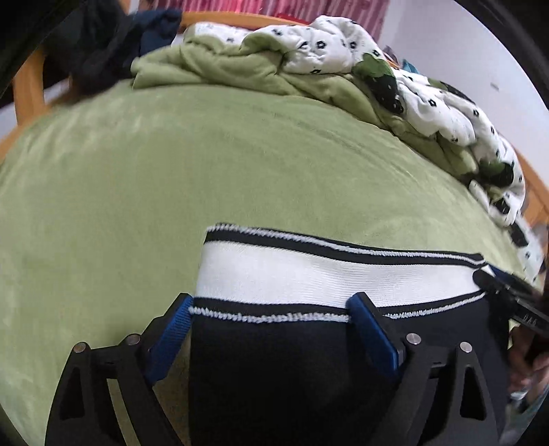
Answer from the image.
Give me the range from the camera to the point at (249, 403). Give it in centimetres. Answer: 7.8cm
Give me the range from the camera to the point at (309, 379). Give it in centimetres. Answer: 8.6cm
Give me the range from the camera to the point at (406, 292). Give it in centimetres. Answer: 12.1cm
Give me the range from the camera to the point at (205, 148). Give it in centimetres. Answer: 22.5cm
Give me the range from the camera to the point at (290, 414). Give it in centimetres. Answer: 7.6cm
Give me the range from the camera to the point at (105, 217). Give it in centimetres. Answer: 14.0cm
